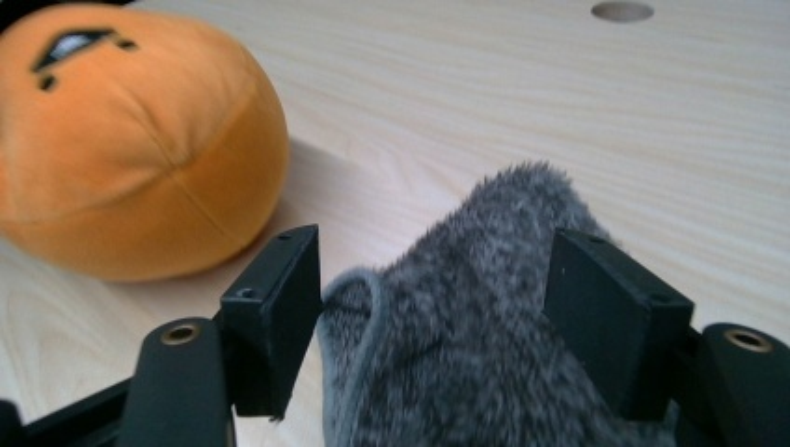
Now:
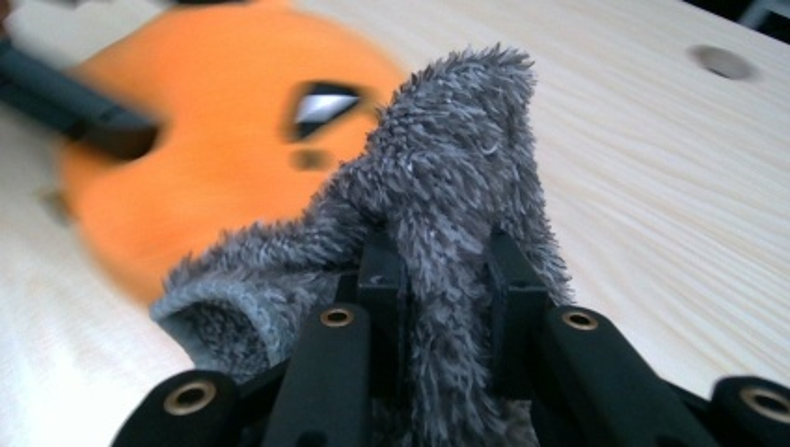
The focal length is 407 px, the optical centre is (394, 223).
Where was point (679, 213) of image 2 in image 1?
[572, 137]
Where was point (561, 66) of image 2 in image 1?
[466, 48]
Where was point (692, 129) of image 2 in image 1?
[588, 69]
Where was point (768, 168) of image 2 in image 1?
[662, 84]
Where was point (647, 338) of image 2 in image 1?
hidden
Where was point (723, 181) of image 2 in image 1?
[617, 103]
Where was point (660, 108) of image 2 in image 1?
[558, 60]
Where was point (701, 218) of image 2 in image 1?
[594, 137]
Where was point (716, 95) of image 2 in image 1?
[614, 38]
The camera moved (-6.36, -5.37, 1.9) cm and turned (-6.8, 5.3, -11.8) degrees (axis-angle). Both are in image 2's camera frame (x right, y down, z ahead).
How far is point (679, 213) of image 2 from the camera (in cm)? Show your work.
Same point in image 1: (572, 137)
Lens distortion: small
Corrected for the turn = (572, 137) rotated by (6.8, -5.3, 11.8) degrees = (551, 124)
Parallax in x = 551 - 679 = -128 px
Pixels from centre = 551 - 394 = 157 px
Depth = (focal length * move right - pixels from centre * move ahead) / parallax = (407 * (-6.36) - 157 * 1.9) / (-128) = (-2588.52 - 298.3) / (-128) = -2886.82 / (-128) = 22.6 cm
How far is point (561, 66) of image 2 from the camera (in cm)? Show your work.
Same point in image 1: (466, 48)
Lens distortion: small
Corrected for the turn = (466, 48) rotated by (6.8, -5.3, 11.8) degrees = (472, 7)
Parallax in x = 472 - 561 = -89 px
Pixels from centre = 472 - 394 = 78 px
Depth = (focal length * move right - pixels from centre * move ahead) / parallax = (407 * (-6.36) - 78 * 1.9) / (-89) = (-2588.52 - 148.2) / (-89) = -2736.72 / (-89) = 30.7 cm
